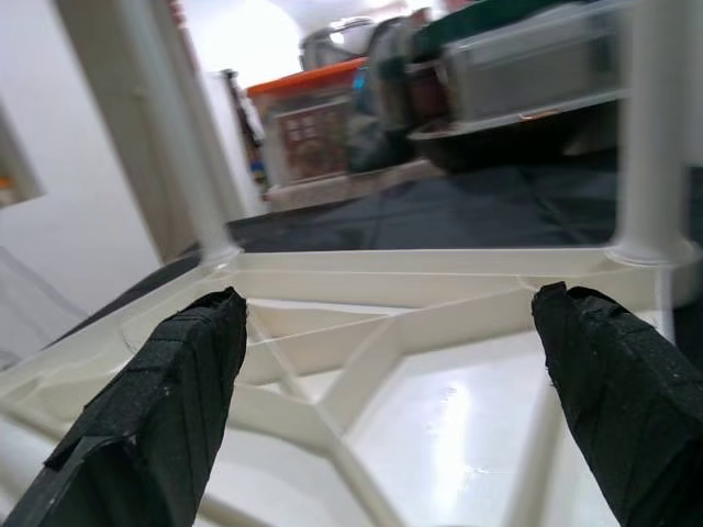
Question: Let me know the depth of the spot at pixel (283, 189). (Unit: millimeters)
Answer: It's roughly 1206mm from the lens.

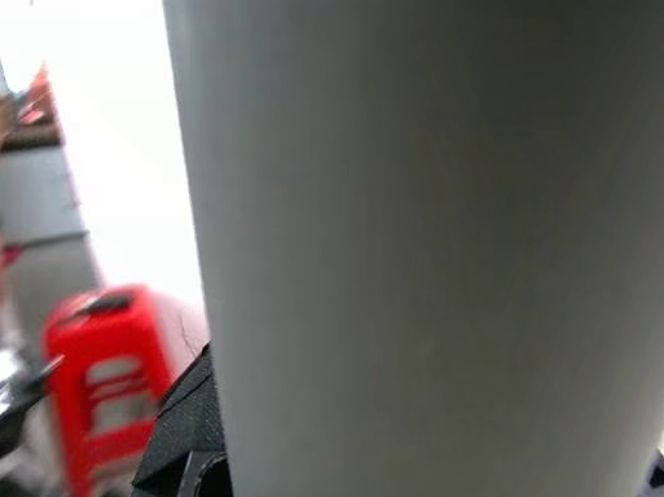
Question: Let me know the depth of the spot at pixel (408, 423). (Unit: millimeters)
Answer: It's roughly 53mm from the lens.

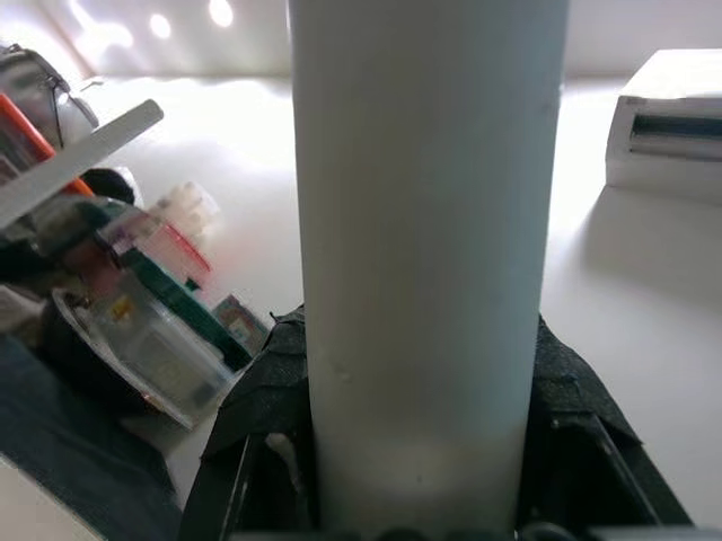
Question: Let me know the depth of the tube at pixel (423, 227). (Unit: millimeters)
Answer: It's roughly 54mm from the lens.

